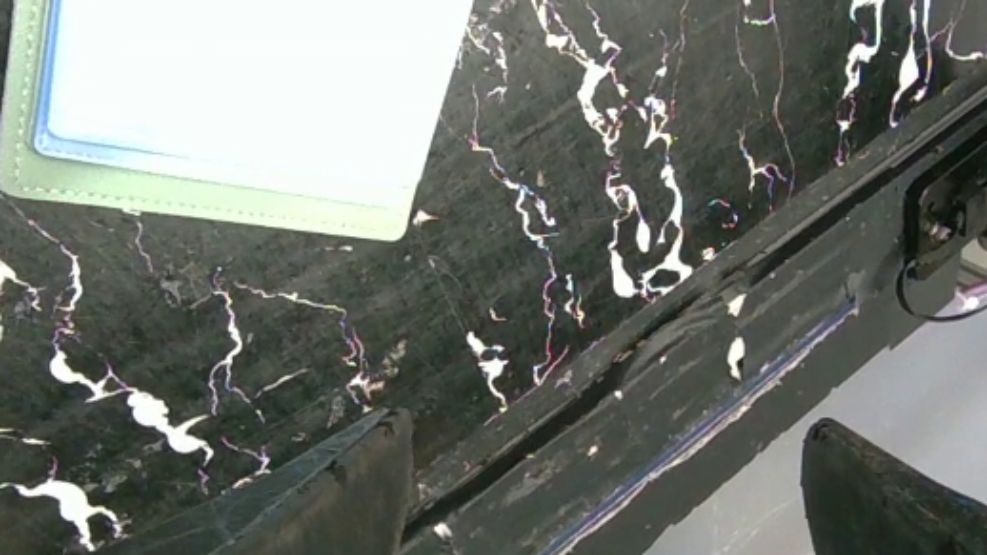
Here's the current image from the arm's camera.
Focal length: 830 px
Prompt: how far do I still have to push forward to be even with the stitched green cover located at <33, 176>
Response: 6.3 cm

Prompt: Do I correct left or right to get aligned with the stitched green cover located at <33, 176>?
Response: left

